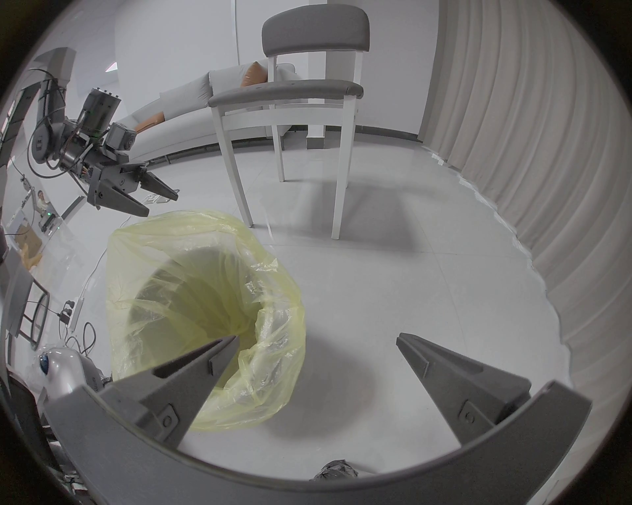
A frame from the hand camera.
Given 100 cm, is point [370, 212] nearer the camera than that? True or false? True
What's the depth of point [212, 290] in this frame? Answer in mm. Roughly 251 mm from the viewpoint.
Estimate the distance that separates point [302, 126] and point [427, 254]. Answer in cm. 192.3 cm or so.
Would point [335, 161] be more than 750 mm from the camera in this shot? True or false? True
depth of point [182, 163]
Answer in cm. Roughly 123.7 cm from the viewpoint.
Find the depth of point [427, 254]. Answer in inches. Around 21.1 in.
